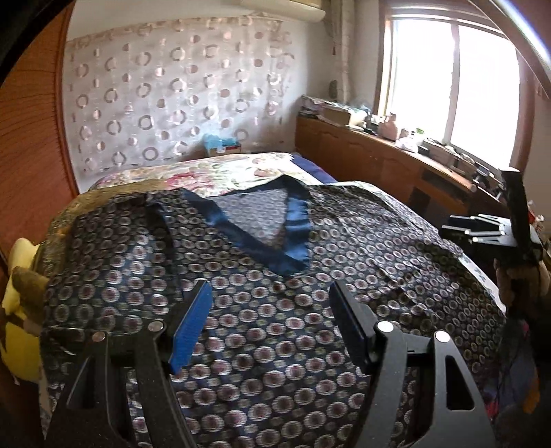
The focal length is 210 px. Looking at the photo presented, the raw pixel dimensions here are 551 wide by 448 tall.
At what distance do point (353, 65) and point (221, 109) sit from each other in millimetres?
1387

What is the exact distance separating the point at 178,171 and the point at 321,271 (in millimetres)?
1127

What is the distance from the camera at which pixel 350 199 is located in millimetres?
404

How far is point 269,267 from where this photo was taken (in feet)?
0.802

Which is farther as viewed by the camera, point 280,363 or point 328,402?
point 280,363

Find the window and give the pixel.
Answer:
[455,79]

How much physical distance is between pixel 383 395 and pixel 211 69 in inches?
81.98

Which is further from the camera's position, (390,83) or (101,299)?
(390,83)

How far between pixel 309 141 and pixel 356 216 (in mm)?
1837

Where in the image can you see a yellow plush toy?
(16, 303)

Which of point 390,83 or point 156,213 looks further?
point 390,83

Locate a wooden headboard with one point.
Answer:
(31,145)

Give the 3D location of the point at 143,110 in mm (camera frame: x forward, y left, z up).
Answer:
(1376, 1083, 1047)

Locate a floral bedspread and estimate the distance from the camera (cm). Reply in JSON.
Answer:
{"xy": [220, 172], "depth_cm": 111.9}

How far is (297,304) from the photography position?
0.206 m

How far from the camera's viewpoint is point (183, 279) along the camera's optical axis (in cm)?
20.9

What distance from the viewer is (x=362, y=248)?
0.944ft

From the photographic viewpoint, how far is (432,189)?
1.006 meters

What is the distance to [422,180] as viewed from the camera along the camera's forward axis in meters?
1.052

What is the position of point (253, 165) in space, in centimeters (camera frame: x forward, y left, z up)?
(123.6, 9.6, 40.2)

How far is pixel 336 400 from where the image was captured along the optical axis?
12.3cm

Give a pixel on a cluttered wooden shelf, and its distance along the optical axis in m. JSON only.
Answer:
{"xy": [396, 155], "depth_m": 1.178}
